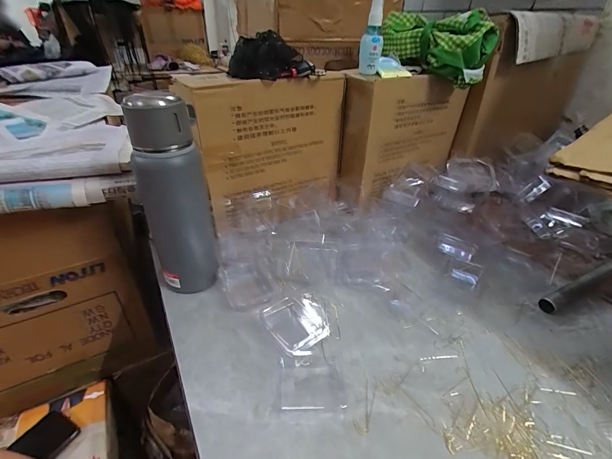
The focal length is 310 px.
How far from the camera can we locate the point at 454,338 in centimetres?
41.8

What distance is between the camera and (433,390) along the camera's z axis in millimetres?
357

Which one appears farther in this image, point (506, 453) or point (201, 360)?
point (201, 360)

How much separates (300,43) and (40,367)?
87.4 centimetres

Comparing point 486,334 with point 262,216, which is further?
point 262,216

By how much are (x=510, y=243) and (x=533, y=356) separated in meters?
0.24

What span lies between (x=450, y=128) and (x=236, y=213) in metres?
0.51

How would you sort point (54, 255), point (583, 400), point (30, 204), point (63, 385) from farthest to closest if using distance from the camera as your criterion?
point (63, 385)
point (54, 255)
point (30, 204)
point (583, 400)

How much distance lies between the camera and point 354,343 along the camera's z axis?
1.331 feet

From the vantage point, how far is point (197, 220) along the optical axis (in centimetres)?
43.9

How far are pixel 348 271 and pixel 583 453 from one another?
32.1 centimetres

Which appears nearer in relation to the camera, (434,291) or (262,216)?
(434,291)

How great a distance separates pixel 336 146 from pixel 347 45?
12.08 inches

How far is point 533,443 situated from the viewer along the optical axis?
1.027 feet

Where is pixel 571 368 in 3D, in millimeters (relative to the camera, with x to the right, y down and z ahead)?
(334, 174, 388)

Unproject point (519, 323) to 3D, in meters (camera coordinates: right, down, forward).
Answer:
(0.309, 0.137, 0.446)

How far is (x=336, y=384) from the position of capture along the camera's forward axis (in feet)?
1.17

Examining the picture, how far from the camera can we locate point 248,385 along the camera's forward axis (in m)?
0.35

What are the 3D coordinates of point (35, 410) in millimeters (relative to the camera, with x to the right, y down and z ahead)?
(-510, 341, 579)

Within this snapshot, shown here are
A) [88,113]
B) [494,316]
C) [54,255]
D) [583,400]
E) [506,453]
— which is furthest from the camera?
[88,113]

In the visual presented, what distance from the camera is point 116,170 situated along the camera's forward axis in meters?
0.43

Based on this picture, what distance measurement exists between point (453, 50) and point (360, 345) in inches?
20.93

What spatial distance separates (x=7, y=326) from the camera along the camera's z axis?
0.54 metres
